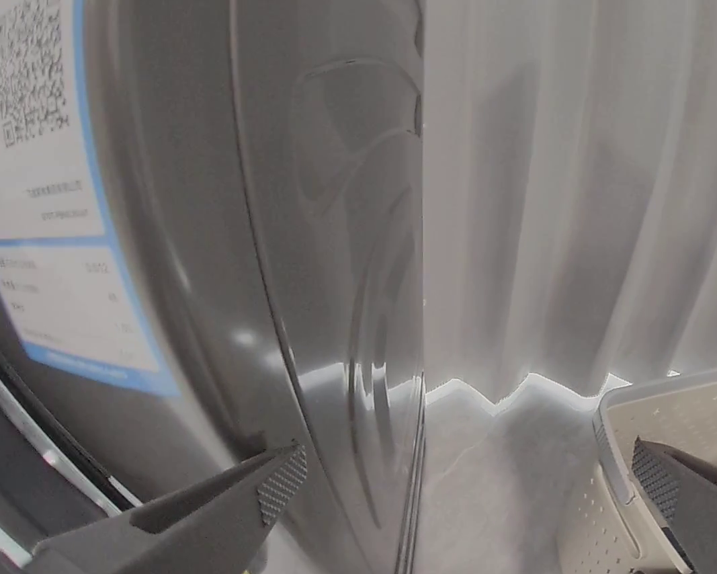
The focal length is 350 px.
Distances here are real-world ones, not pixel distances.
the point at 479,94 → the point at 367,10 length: 0.467 meters
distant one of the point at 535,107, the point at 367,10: the point at 535,107
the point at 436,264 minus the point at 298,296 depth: 0.545 meters
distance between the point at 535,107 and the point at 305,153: 0.480 meters
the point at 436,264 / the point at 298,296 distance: 0.571 meters
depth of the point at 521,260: 0.571 meters
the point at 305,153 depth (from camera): 0.111 meters
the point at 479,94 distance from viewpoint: 0.521 meters
